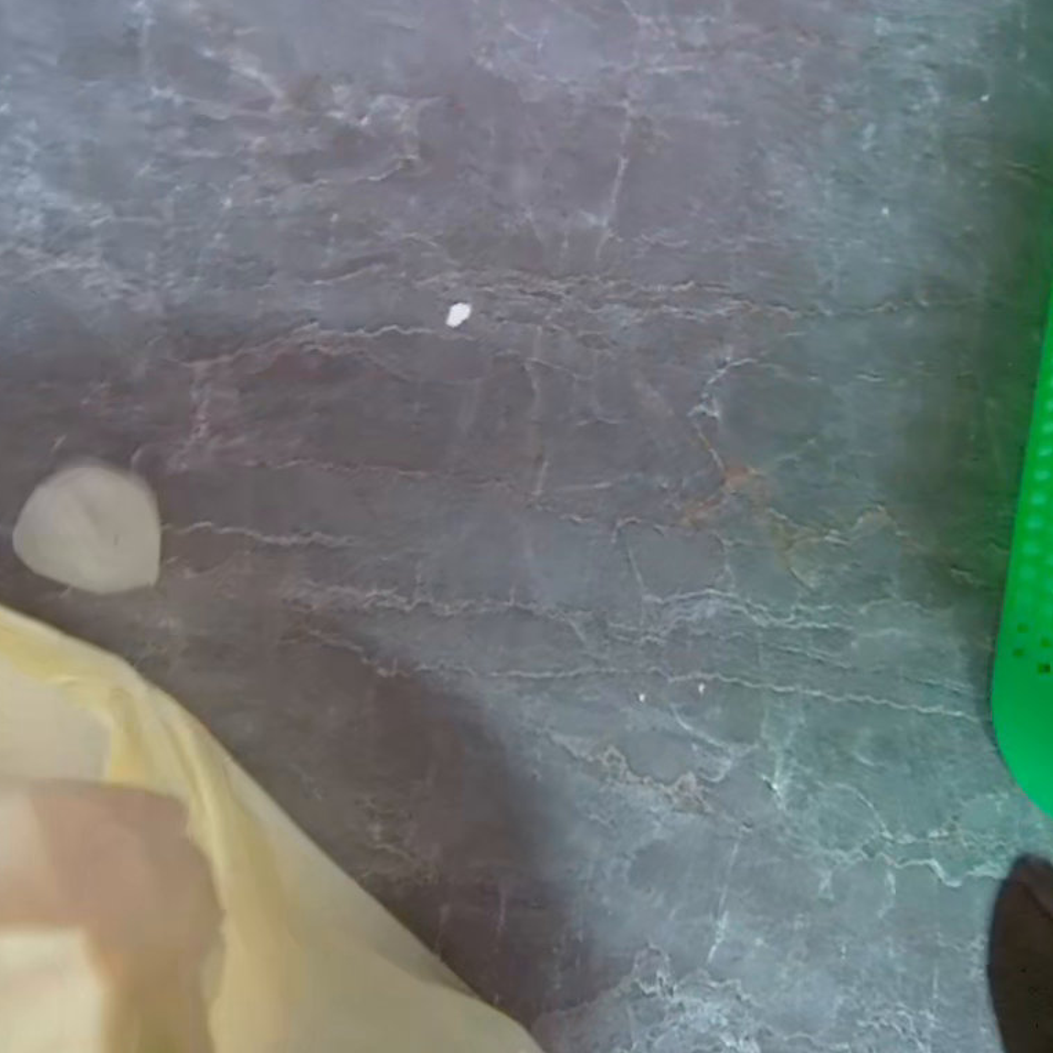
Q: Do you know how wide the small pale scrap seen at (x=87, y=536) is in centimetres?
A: 3.2cm
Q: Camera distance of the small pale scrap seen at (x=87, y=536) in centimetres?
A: 22.3cm
